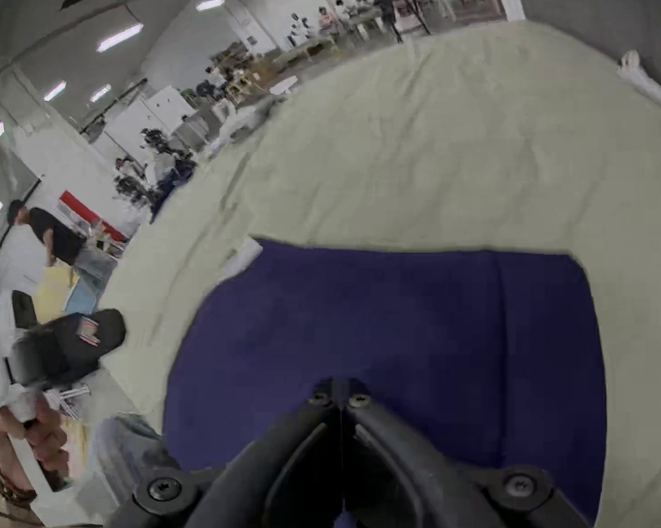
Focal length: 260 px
How much distance separates the camera from the point at (422, 291)? (in cm) Round it. Answer in a sentence. Its depth is about 17 centimeters.
How much farther away does the point at (469, 70) sit than the point at (363, 192)? (in cm) Round it. Answer in a sentence. That's about 5 centimeters.
From the point at (425, 335), how far is the point at (422, 291)? (in cm) Round it. Answer in a sentence. My estimate is 3 centimeters.
Measure how far the point at (560, 173) and the point at (469, 70) are from each other. (in cm) Round it. Tell me briefly. 31 centimeters or so.
Camera distance of the point at (491, 303)? (in cm) Round it. Tell me briefly. 14 centimeters or so.
